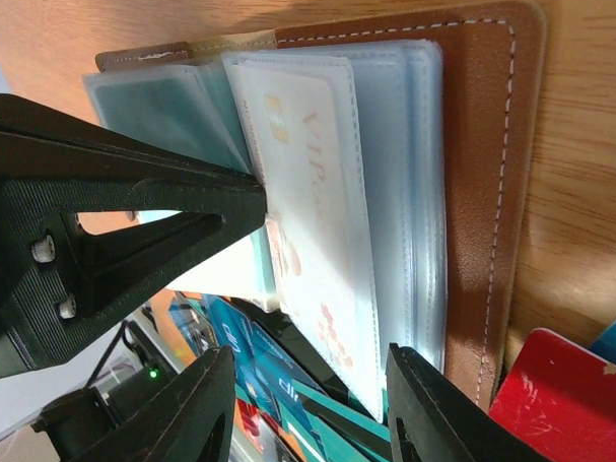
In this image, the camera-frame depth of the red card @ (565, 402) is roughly 0.08m.
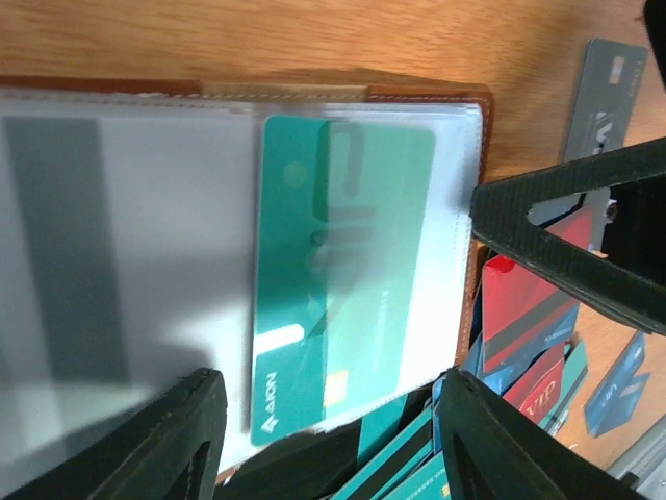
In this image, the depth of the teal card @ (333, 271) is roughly 0.11m.
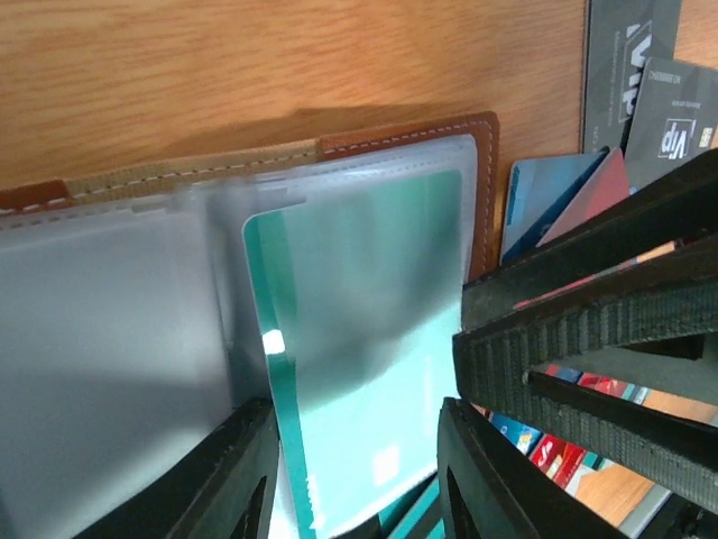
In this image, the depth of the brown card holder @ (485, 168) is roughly 0.12m.
